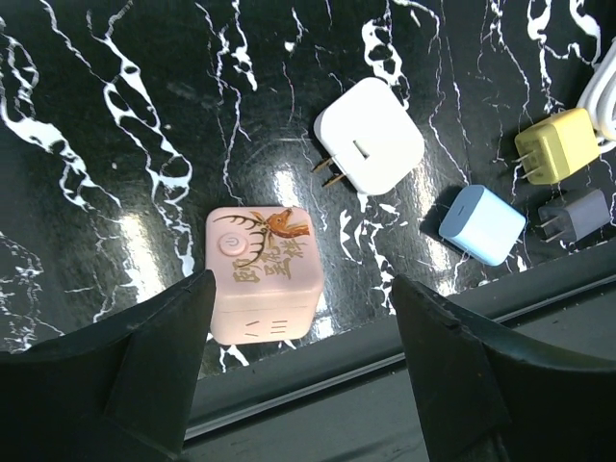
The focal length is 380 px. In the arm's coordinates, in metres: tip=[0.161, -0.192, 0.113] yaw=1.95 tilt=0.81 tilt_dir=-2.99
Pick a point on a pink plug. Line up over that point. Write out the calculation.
Pink plug: at (262, 252)
Spot straight below the gripper: (289, 269)
Gap right in the image ≈ -0.012 m
Gap up in the image ≈ 0.007 m
Image right, in the arm's axes = (cos(yaw), sin(yaw)) = (cos(1.95), sin(1.95)) = (-0.370, 0.929)
Image up, in the arm's axes = (-sin(yaw), cos(yaw)) = (-0.929, -0.370)
Move = gap right × image right + gap up × image up = -0.012 × (-0.370, 0.929) + 0.007 × (-0.929, -0.370) = (-0.002, -0.014) m
Target = tip + move = (0.161, -0.192) + (-0.002, -0.014) = (0.159, -0.206) m
Length of the move = √((-0.002)² + (-0.014)²) = 0.014 m
Lined up before the move (within 0.02 m)? 0.014 < 0.02, so yes
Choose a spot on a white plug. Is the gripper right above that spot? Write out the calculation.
White plug: at (369, 135)
Spot straight below the gripper: (289, 269)
Gap right in the image ≈ 0.059 m
Gap up in the image ≈ 0.075 m
Image right, in the arm's axes = (cos(yaw), sin(yaw)) = (cos(1.95), sin(1.95)) = (-0.370, 0.929)
Image up, in the arm's axes = (-sin(yaw), cos(yaw)) = (-0.929, -0.370)
Move = gap right × image right + gap up × image up = 0.059 × (-0.370, 0.929) + 0.075 × (-0.929, -0.370) = (-0.092, 0.027) m
Target = tip + move = (0.161, -0.192) + (-0.092, 0.027) = (0.069, -0.165) m
Length of the move = √((-0.092)² + 0.027²) = 0.096 m
Lined up (within 0.02 m)? 0.096 ≥ 0.02, so no
